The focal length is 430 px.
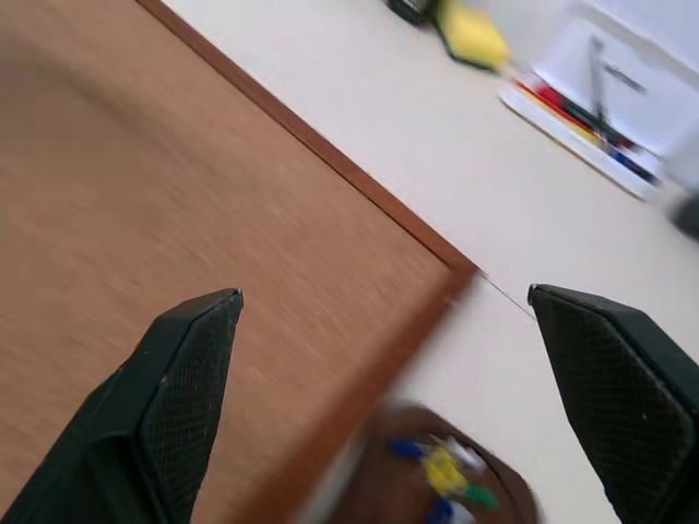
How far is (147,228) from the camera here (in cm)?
20.5

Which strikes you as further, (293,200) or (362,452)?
(293,200)

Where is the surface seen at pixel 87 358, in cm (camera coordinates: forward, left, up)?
(16.2, 9.7, -3.6)

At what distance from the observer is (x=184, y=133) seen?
25.1cm

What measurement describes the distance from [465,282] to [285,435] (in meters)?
0.15

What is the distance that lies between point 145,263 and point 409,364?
0.445ft

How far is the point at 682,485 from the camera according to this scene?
0.192ft

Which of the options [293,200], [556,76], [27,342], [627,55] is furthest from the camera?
[556,76]

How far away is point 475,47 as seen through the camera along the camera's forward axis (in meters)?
0.52

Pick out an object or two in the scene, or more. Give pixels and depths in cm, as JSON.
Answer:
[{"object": "small dark brown tray", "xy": [383, 459], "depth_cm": 18.0}]

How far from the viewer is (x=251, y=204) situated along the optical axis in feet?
0.78

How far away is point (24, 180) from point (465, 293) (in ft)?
0.79

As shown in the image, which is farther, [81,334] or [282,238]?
[282,238]

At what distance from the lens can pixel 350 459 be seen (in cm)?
17.5

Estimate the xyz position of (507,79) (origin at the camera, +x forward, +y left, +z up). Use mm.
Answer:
(540, -208, 234)

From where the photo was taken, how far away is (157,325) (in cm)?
7.5

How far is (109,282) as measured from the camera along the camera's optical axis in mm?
182

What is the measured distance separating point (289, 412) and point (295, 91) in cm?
25.7
